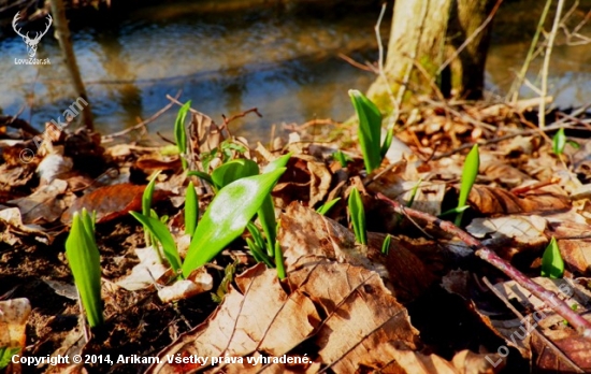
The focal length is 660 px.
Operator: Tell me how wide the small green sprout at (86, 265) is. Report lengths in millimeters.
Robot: 15 millimetres
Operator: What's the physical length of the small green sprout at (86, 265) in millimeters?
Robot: 59 millimetres
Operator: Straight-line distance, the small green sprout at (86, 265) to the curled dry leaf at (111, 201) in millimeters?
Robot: 126 millimetres
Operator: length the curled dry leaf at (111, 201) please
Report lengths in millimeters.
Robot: 75 millimetres
